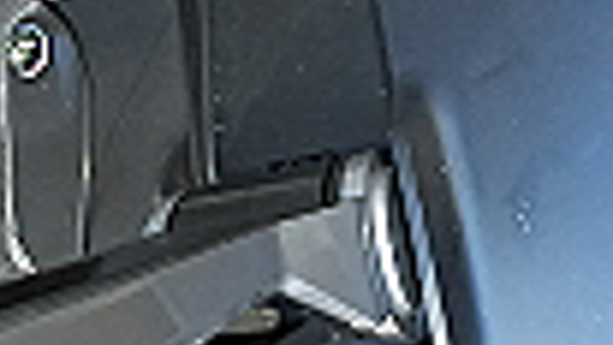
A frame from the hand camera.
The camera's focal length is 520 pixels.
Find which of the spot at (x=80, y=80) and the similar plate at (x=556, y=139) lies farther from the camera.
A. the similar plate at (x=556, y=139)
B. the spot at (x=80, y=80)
B.
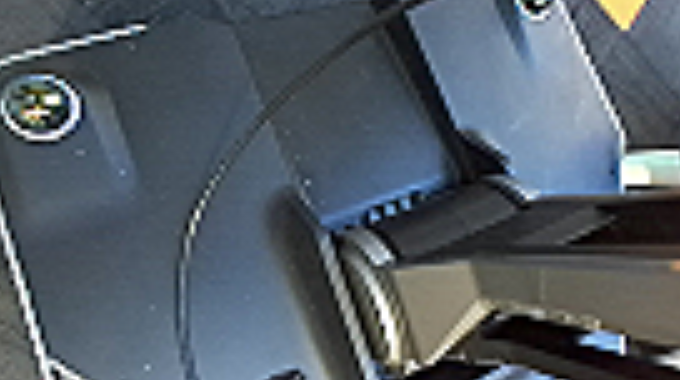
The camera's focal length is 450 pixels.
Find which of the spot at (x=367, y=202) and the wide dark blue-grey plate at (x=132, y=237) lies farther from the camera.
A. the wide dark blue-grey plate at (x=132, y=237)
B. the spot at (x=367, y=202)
B.
